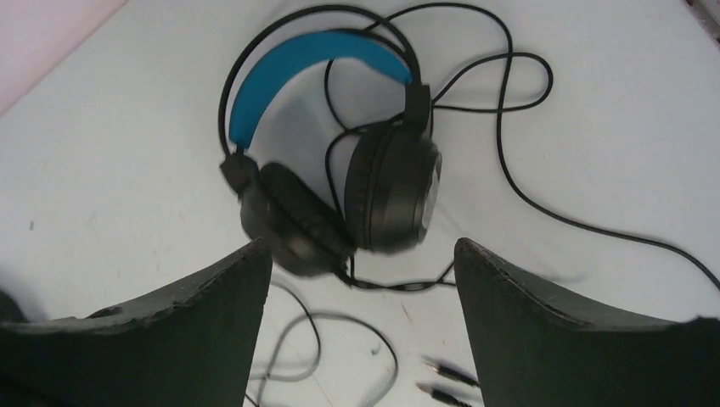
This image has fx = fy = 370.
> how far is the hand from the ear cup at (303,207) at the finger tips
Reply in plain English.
Something like 121 mm.
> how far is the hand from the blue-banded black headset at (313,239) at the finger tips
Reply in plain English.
Something like 117 mm.
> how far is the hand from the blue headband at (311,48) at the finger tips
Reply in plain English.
Something like 223 mm.
